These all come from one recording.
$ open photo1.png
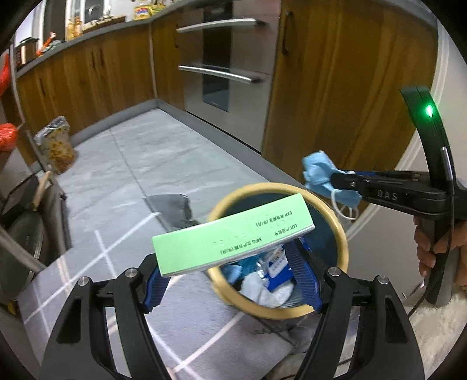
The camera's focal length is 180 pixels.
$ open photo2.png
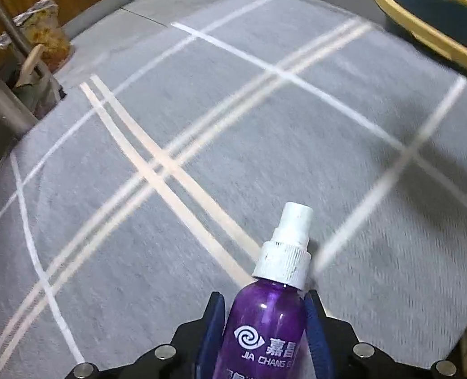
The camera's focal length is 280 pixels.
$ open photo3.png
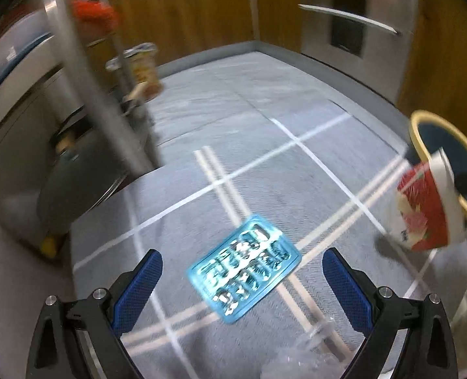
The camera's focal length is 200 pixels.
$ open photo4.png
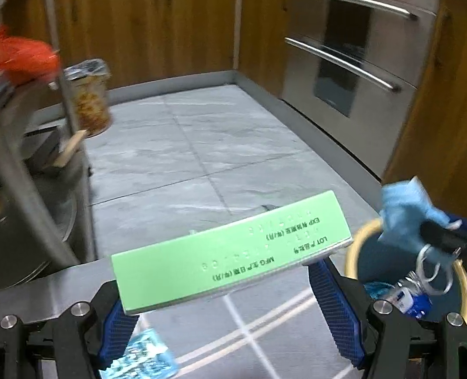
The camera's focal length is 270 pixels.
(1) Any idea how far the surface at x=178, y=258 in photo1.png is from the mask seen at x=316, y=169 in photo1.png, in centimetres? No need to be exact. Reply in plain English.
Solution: About 19 centimetres.
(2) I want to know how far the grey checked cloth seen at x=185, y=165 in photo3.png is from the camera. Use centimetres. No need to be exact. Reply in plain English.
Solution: About 27 centimetres from the camera.
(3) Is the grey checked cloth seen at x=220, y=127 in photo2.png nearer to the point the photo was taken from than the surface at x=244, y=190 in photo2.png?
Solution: No
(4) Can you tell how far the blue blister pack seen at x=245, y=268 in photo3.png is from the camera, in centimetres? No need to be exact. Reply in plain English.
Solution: 18 centimetres or so.
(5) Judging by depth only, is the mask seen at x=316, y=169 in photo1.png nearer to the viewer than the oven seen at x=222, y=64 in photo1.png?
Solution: Yes
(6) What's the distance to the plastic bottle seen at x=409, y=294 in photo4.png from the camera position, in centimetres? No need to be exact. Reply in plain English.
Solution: Maybe 42 centimetres.
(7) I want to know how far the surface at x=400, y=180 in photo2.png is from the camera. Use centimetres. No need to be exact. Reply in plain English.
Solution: That's 15 centimetres.
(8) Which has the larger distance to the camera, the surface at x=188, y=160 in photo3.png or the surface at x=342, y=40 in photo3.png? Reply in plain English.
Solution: The surface at x=342, y=40 in photo3.png sits farther back.
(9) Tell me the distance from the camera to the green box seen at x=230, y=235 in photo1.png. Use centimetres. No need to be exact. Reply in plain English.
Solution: Around 8 centimetres.
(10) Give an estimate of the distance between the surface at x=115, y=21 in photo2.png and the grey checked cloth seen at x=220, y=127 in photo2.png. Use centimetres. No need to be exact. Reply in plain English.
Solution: Estimated: 118 centimetres.
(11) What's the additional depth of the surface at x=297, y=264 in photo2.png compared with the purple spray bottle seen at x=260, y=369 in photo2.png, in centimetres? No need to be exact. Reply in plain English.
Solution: The gap is 2 centimetres.
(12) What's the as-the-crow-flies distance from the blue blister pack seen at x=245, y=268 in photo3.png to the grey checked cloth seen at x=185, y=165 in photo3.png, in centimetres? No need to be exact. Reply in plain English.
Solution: Roughly 16 centimetres.
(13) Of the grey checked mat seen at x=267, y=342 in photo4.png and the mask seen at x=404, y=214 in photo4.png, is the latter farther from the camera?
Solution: No
